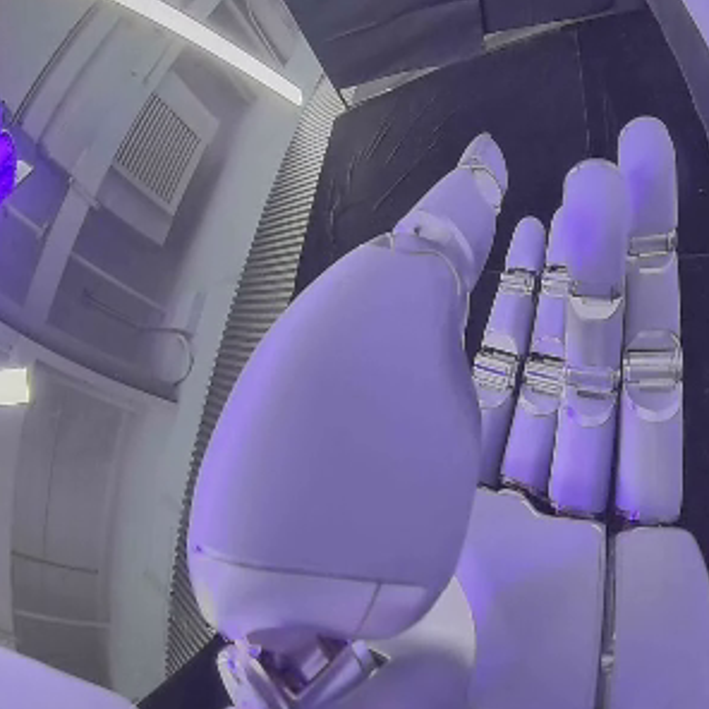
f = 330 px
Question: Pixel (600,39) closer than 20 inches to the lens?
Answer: no

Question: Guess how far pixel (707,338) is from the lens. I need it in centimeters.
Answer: approx. 39.7 centimeters

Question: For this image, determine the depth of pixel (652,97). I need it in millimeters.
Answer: approx. 505 millimeters

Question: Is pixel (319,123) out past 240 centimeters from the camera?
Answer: no

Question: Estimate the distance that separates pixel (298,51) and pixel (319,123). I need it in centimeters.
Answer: approx. 125.0 centimeters

